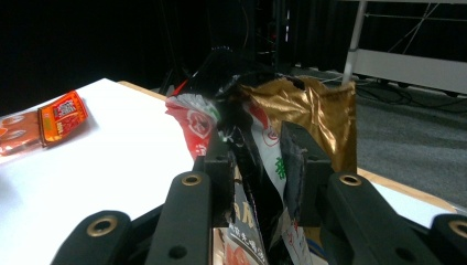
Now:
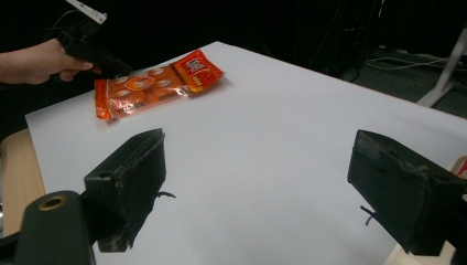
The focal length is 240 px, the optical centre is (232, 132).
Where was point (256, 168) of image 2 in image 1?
hidden
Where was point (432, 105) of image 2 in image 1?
hidden
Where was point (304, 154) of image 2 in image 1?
[137, 204]
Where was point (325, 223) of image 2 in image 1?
out of view
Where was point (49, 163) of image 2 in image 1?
out of view
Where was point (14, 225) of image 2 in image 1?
out of view
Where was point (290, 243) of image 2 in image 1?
out of view
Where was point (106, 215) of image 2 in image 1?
on the gripper
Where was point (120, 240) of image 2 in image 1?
on the gripper
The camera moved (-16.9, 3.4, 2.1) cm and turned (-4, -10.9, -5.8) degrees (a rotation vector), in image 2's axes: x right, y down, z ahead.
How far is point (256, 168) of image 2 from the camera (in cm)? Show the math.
Match in image 1: hidden, so can't triangulate
Depth ≈ 31.3 cm
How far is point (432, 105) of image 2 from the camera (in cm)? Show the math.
Match in image 1: hidden, so can't triangulate
Depth ≈ 133.4 cm
